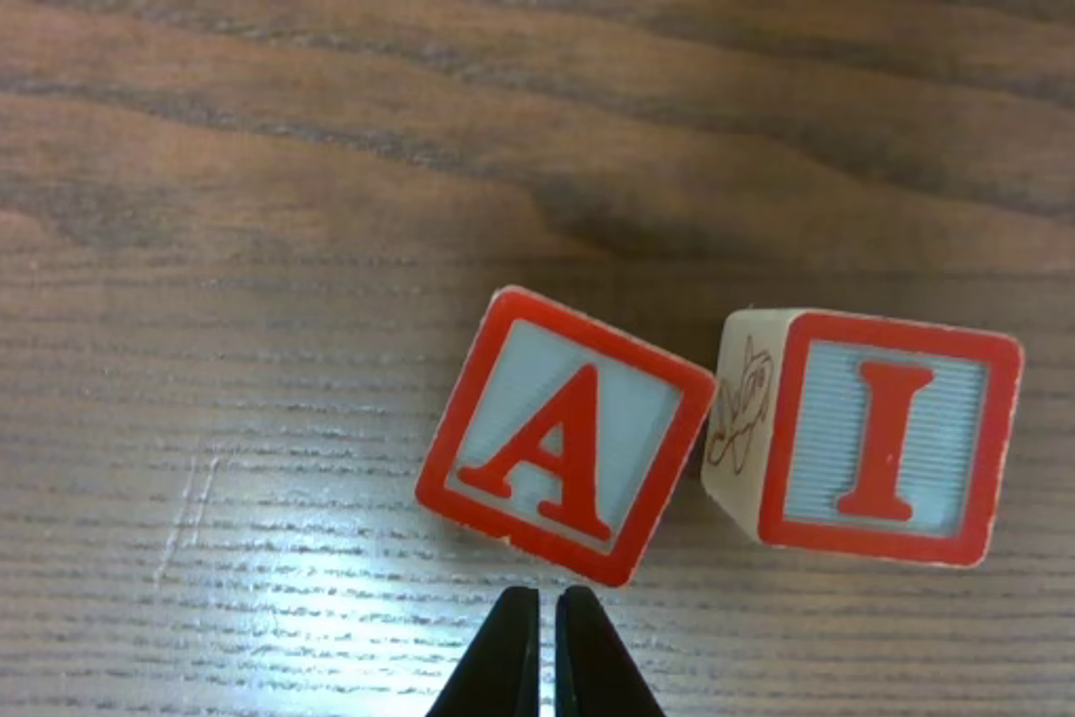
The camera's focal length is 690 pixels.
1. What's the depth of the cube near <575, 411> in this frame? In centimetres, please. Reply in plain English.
The cube near <575, 411> sits 8.4 cm from the camera.
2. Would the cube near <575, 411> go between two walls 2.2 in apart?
yes
